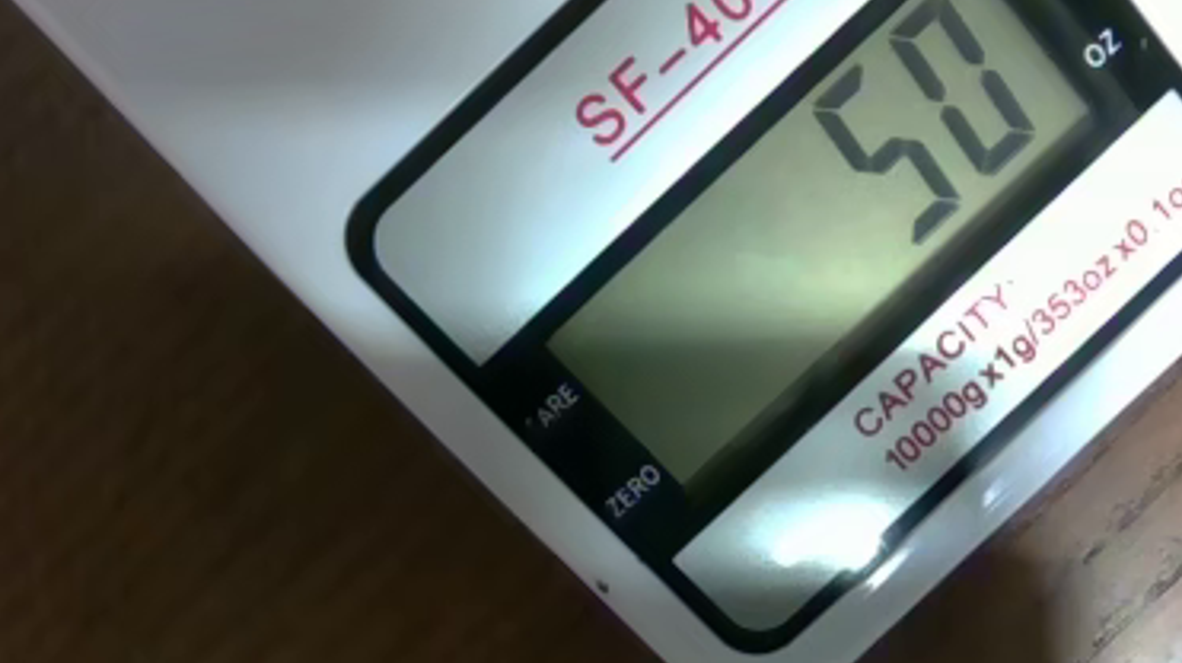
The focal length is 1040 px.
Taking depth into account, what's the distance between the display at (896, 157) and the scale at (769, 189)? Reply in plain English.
Measured in 3D, the distance from the display at (896, 157) to the scale at (769, 189) is 0.012 m.

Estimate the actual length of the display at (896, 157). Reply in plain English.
The object referred to as the display at (896, 157) is roughly 0.052 m long.

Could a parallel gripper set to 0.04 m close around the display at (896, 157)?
yes

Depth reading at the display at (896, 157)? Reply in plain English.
From the lens, the display at (896, 157) is about 0.095 m away.

